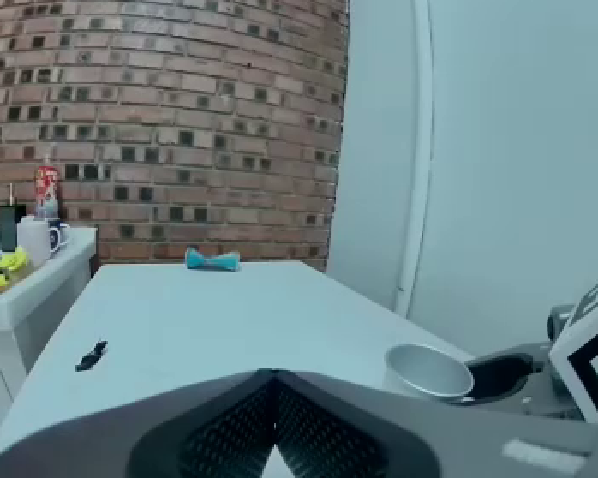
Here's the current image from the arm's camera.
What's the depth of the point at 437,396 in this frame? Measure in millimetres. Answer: 156 mm
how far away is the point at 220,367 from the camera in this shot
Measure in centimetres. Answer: 28.2 cm
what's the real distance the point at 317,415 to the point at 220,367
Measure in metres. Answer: 0.246 m
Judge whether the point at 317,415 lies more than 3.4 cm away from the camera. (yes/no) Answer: yes
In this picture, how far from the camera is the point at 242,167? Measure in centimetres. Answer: 82.2 cm
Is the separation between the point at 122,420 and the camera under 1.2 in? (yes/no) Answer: no
